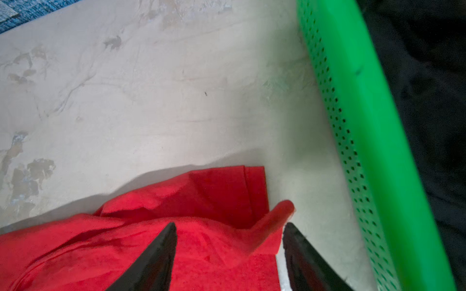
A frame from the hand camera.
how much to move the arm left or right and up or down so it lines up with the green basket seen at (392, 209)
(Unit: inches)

right: 2.4, then up: 1.6

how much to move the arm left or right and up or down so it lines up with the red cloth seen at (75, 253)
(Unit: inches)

left: 5.8, then down: 2.7

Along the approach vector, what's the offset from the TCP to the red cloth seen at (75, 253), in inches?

1.4

